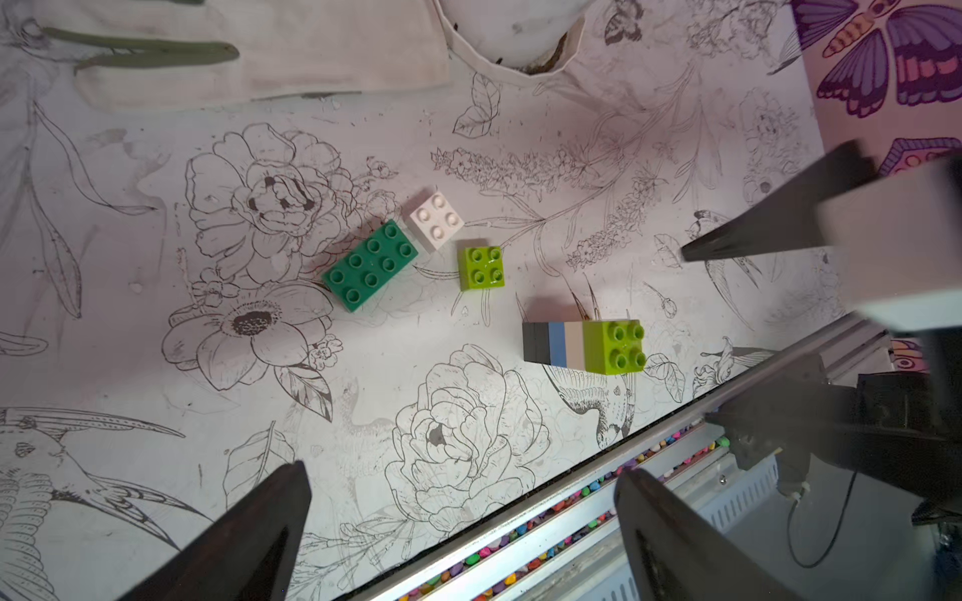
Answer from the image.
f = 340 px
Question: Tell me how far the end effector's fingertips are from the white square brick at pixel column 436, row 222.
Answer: ~7.5 inches

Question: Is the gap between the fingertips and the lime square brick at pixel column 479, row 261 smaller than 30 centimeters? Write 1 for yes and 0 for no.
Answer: 1

